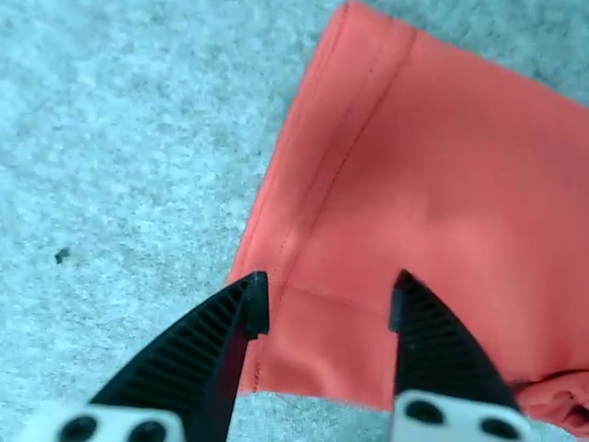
What's the distance from my viewpoint to pixel [543, 113] in inches?
Answer:
Approximately 4.7 inches.
Tell which is farther away: pixel [522, 386] or the red shirt at [442, 166].
Answer:
Pixel [522, 386].
How do pixel [341, 66] and pixel [474, 366] compare, which is closer to the camera?
Answer:
Pixel [474, 366].
Tell which is farther away: pixel [565, 291] or pixel [473, 168].
Answer:
Pixel [565, 291].
what's the real distance pixel [565, 291] to the red shirt at [442, 166]
Give it in inches.
Answer:
Approximately 3.2 inches.
How much is the distance from pixel [341, 66] to pixel [473, 168] in inches?
Answer:
Approximately 2.1 inches.
Could you check if pixel [147, 52] is closer to the camera than 6 inches?
Answer:
Yes.
What's the distance between pixel [543, 113] and pixel [474, 366] in inches?
Answer:
Approximately 3.0 inches.
